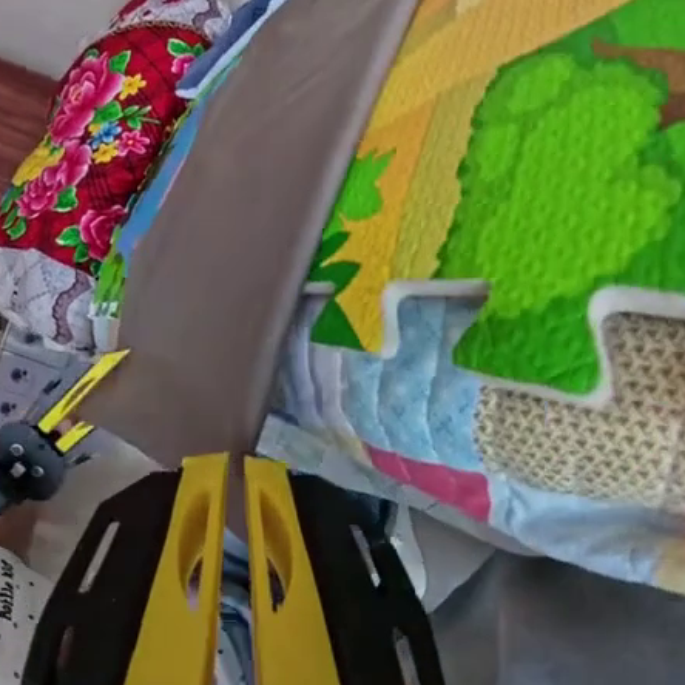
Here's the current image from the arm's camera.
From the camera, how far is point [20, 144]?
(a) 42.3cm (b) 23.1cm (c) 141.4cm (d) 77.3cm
c
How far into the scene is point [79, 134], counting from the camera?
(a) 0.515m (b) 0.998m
b
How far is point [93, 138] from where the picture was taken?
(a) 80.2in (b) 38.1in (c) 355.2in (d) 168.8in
b
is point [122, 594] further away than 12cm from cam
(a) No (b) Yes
a
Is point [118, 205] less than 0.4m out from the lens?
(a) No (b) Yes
a
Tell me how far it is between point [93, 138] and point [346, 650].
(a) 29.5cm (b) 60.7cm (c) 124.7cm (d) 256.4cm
c
